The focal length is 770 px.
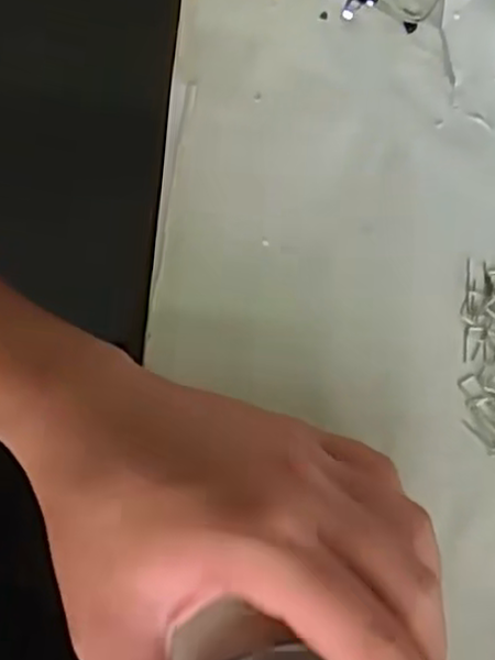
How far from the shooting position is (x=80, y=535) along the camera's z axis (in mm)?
239

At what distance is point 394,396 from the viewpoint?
306 millimetres

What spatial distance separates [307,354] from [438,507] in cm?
7.7

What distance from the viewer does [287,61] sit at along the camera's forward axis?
0.35 m

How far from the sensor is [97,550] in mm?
237

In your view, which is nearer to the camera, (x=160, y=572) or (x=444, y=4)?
(x=160, y=572)

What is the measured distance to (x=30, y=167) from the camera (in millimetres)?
1268

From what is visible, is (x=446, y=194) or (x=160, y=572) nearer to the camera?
(x=160, y=572)

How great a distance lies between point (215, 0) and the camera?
35.9 centimetres

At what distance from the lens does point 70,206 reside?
128.6 cm

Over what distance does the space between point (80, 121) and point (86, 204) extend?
136 millimetres

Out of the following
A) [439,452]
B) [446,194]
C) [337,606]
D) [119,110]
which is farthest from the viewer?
[119,110]

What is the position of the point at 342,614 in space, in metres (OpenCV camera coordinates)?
(0.026, 0.078, 0.215)

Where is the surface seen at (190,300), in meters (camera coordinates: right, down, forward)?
(-0.023, -0.012, 0.317)

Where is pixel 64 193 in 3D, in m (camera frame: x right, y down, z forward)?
(-0.301, -0.226, 1.275)

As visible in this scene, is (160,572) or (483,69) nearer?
(160,572)

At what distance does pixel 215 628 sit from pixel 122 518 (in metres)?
0.07

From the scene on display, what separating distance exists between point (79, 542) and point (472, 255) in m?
0.19

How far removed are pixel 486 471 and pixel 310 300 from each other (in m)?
0.10

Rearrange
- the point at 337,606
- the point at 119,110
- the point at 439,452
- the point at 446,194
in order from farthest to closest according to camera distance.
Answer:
the point at 119,110
the point at 446,194
the point at 439,452
the point at 337,606

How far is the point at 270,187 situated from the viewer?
1.080 feet

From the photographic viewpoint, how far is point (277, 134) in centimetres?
33.6

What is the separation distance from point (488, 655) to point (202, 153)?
0.747 ft
